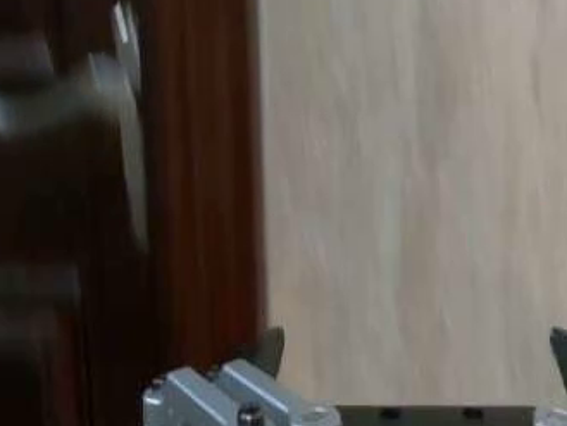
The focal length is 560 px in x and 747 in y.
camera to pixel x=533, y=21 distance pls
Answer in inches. ~10 in
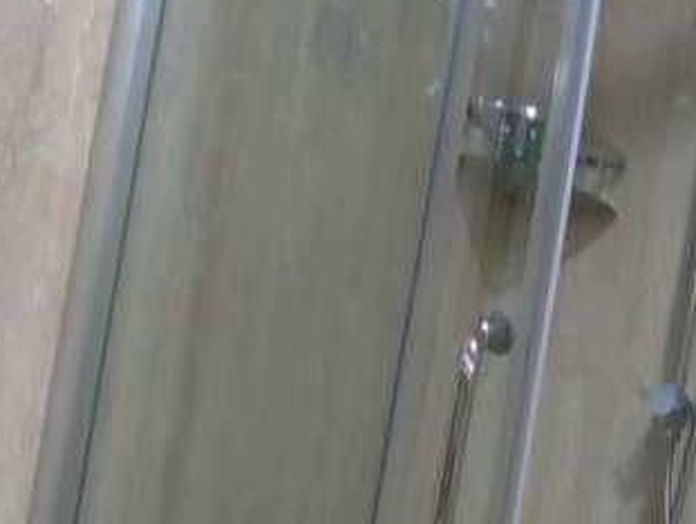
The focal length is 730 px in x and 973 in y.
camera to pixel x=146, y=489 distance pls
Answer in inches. ~26 in
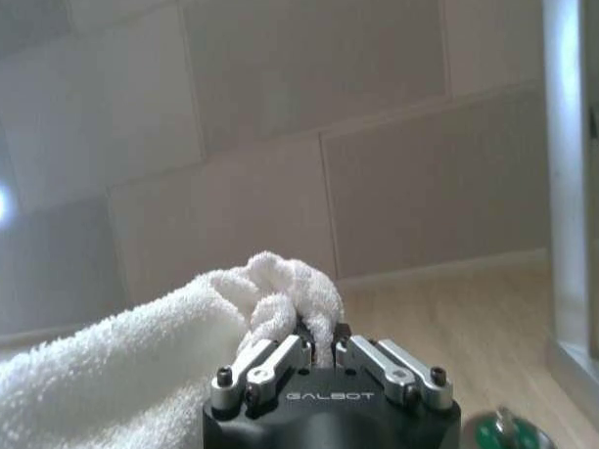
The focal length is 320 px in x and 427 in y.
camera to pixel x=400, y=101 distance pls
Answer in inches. ~26 in
